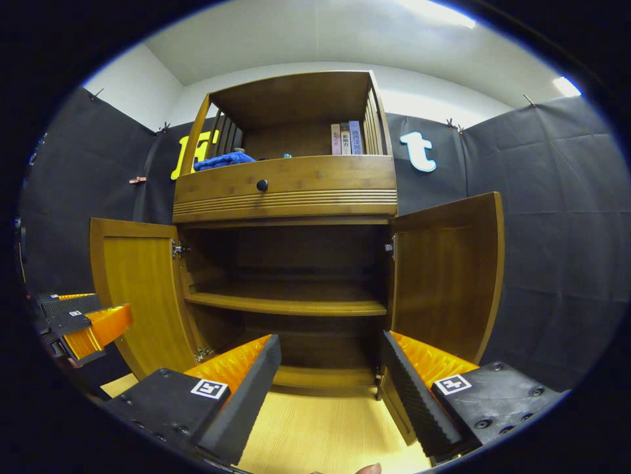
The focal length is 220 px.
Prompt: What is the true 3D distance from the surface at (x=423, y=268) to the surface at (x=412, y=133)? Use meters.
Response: roughly 1.074 meters

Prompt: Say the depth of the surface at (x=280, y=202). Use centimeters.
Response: About 42.9 centimeters.

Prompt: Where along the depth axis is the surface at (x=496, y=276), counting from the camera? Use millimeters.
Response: Looks like 130 millimeters.

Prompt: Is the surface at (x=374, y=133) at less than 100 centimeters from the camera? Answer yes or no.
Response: Yes

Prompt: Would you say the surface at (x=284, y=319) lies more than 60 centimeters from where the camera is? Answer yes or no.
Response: Yes

